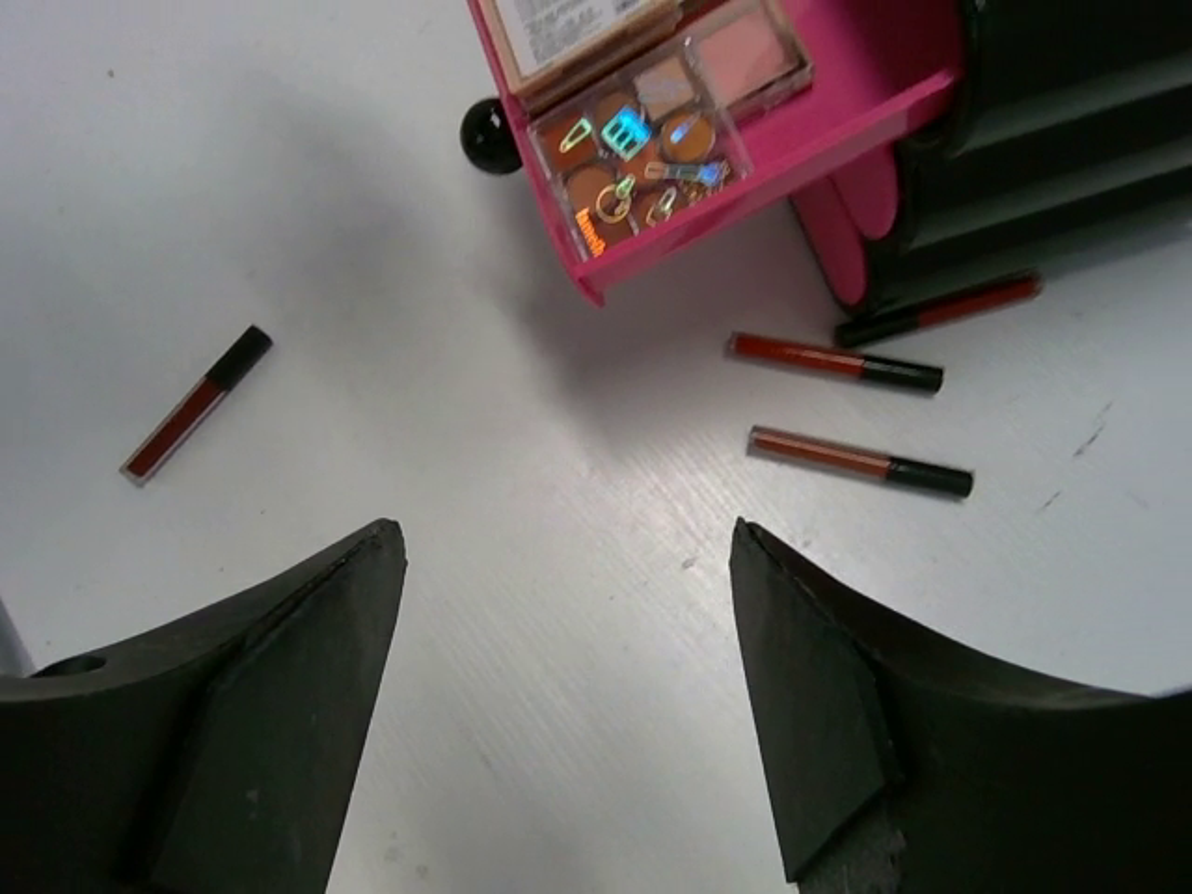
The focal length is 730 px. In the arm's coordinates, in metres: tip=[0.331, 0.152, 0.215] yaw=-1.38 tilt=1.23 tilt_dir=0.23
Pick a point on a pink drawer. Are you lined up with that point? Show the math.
Pink drawer: pixel (887, 56)
Spot straight below the gripper: (624, 637)
Offset right in the image: about 0.100 m
Offset up in the image: about 0.182 m
Image right, in the arm's axes = (cos(yaw), sin(yaw)) = (cos(-1.38), sin(-1.38)) = (0.190, -0.982)
Image up, in the arm's axes = (-sin(yaw), cos(yaw)) = (0.982, 0.190)
Move = offset right * image right + offset up * image up = 0.100 * (0.190, -0.982) + 0.182 * (0.982, 0.190) = (0.198, -0.064) m
Goal = tip + move = (0.331, 0.152) + (0.198, -0.064) = (0.529, 0.088) m
Length of the move = sqrt(0.198^2 + (-0.064)^2) = 0.208 m
Lined up (within 0.02 m)? 0.208 >= 0.02, so no
